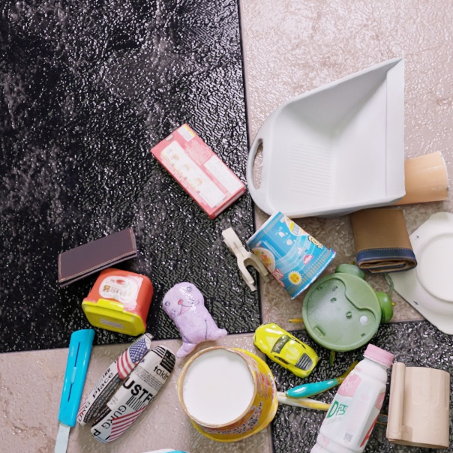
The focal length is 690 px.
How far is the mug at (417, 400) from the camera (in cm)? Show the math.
Edge pixels: (417, 366), (417, 446)
True size ~ 11.2 cm
Apparent size = 446 - 366 = 80 px
Distance = focal length * true size / apparent size = 690 * 11.2 / 80 = 96.6 cm
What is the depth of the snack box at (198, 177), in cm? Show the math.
Edge pixels: (168, 135), (230, 204)
True size ~ 15.1 cm
Apparent size = sqrt((230 - 168)**2 + (204 - 135)**2) = 93 px
Distance = focal length * true size / apparent size = 690 * 15.1 / 93 = 112.0 cm
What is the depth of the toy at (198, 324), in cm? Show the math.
Edge pixels: (180, 282), (210, 341)
True size ~ 9.9 cm
Apparent size = sqrt((210 - 180)**2 + (341 - 282)**2) = 66 px
Distance = focal length * true size / apparent size = 690 * 9.9 / 66 = 103.5 cm
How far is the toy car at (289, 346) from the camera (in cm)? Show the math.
Edge pixels: (255, 330), (314, 368)
True size ~ 10.5 cm
Apparent size = sqrt((314 - 255)**2 + (368 - 330)**2) = 70 px
Distance = focal length * true size / apparent size = 690 * 10.5 / 70 = 103.5 cm
